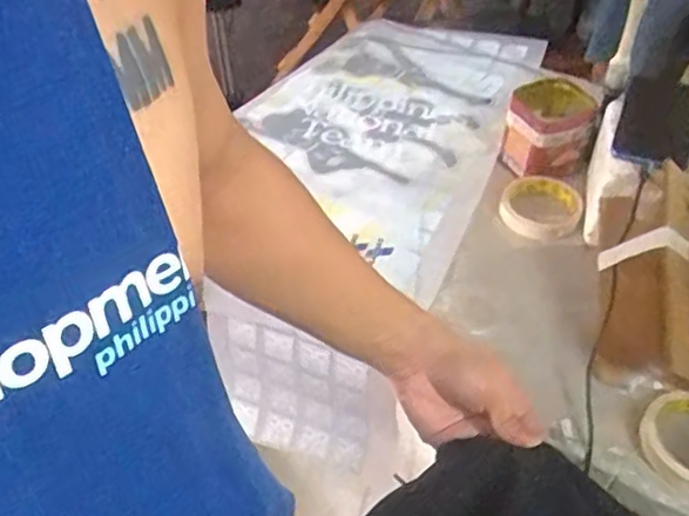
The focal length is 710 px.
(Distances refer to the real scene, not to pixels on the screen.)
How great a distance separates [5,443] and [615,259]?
60.8cm

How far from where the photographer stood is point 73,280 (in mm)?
209

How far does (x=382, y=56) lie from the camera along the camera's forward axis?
1.134 m

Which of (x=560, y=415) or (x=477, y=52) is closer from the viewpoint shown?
(x=560, y=415)

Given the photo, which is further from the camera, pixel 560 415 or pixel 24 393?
pixel 560 415

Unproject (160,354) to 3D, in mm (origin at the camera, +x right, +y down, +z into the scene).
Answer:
(-64, 34, 247)

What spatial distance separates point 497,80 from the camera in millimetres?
1075

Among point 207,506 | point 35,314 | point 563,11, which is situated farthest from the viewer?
point 563,11

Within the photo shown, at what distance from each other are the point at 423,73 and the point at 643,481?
0.688 metres

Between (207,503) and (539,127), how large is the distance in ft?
2.189

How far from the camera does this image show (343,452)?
2.592 feet

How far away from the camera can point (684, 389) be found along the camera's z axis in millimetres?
657

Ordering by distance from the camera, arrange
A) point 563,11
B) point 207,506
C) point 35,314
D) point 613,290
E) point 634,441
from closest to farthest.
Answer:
1. point 35,314
2. point 207,506
3. point 634,441
4. point 613,290
5. point 563,11

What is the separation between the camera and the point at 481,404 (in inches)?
20.97

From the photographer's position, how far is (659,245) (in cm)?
63.8

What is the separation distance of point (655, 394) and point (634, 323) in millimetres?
71

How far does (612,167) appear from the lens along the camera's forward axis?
0.753m

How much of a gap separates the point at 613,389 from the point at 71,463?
56.1cm

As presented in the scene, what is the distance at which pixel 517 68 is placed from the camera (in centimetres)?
108.3

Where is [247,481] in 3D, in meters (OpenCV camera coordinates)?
(-0.046, 0.105, 0.331)

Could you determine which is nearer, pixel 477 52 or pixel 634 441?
pixel 634 441

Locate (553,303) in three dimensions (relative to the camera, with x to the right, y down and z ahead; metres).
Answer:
(0.223, 0.048, 0.756)

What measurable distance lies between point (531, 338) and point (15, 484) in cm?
57.2
